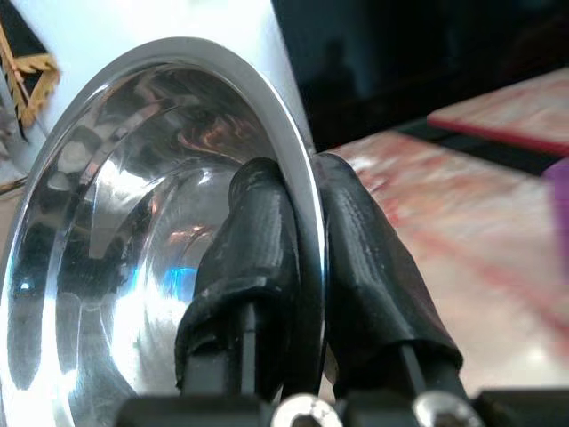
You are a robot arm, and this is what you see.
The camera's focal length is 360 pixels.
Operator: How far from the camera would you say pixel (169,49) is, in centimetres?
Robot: 10.4cm.
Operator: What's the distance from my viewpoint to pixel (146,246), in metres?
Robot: 0.152m.
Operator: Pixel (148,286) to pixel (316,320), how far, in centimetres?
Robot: 10.9cm.
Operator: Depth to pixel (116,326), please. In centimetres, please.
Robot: 14.8cm.
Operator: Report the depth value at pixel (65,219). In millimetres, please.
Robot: 149mm.
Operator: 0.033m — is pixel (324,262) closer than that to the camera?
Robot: No.
